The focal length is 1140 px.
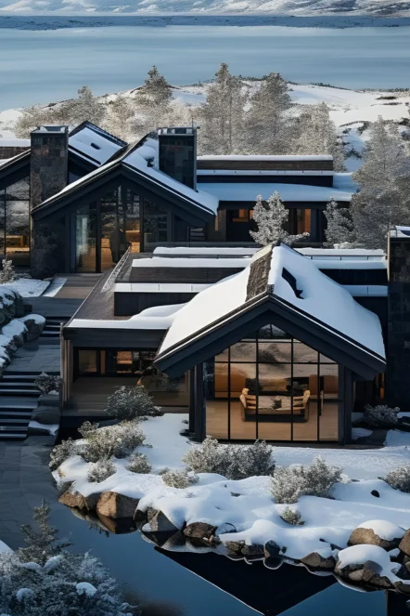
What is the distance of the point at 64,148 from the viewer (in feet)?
158

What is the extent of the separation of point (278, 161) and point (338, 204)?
19.1 ft

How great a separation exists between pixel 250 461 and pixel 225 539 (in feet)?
9.60

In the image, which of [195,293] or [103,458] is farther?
[195,293]

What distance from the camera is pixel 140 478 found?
2754cm

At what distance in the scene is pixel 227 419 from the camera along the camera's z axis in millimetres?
30238

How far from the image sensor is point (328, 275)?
112ft

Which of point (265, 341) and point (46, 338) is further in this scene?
point (46, 338)

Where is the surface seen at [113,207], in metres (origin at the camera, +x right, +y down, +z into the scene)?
(-3.78, -4.14, 47.12)

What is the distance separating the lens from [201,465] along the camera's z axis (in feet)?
90.5

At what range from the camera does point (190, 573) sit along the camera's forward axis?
2403 centimetres

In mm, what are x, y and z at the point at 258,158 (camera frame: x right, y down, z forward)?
(2680, -7520, 57674)

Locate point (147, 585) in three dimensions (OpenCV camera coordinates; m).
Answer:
(-1.16, 5.66, 23.26)

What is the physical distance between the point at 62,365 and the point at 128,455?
15.3 feet

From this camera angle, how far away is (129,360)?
33527mm

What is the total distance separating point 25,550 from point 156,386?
1104 cm

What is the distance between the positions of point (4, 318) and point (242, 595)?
19.4m

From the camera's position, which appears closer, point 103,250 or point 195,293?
point 195,293

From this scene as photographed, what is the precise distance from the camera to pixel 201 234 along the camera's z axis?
2116 inches

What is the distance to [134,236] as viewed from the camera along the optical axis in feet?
156

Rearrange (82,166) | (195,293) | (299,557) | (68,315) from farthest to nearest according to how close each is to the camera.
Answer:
(82,166), (68,315), (195,293), (299,557)

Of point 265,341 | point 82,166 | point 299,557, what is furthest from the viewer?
point 82,166

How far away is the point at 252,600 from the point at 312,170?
36.1m
